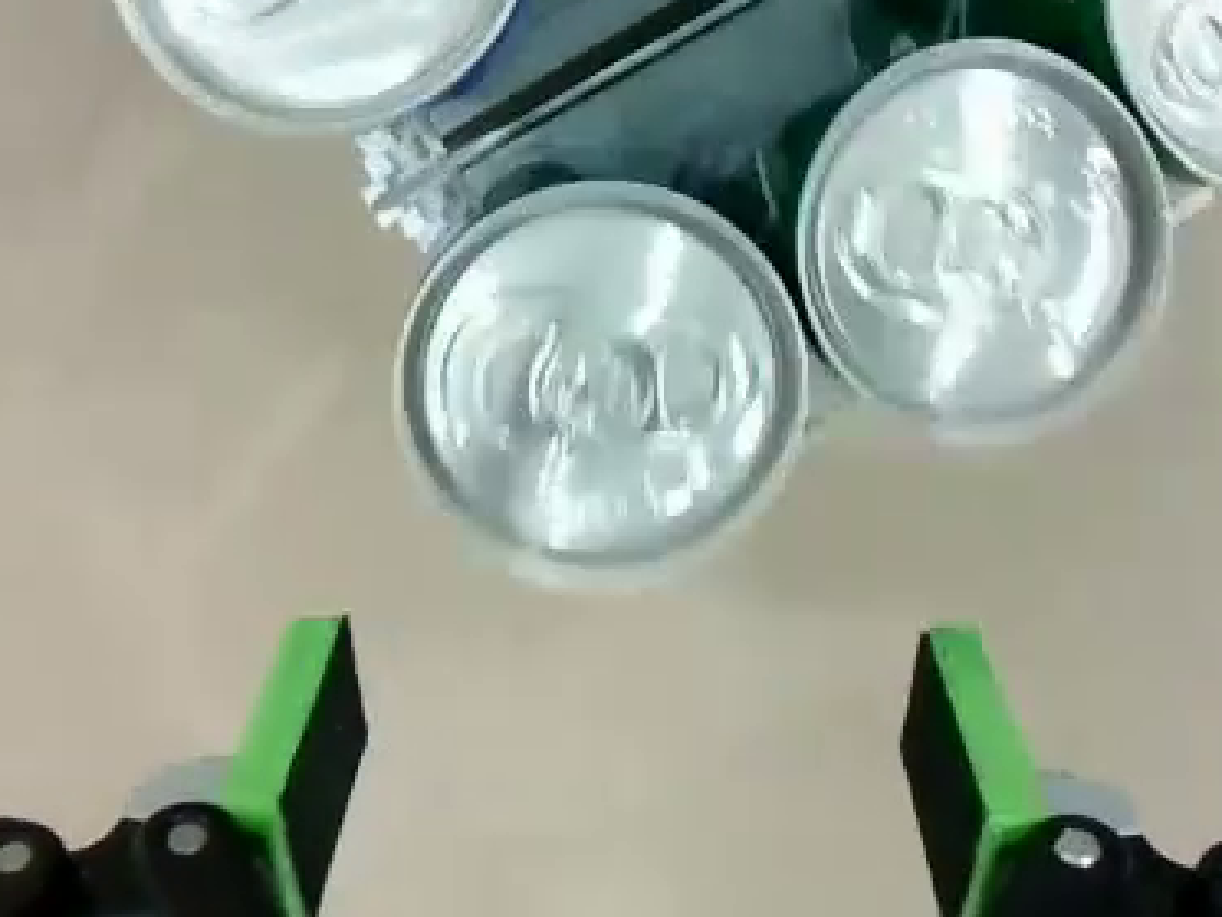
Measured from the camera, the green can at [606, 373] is 6 inches away.
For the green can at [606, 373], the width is 2 inches.
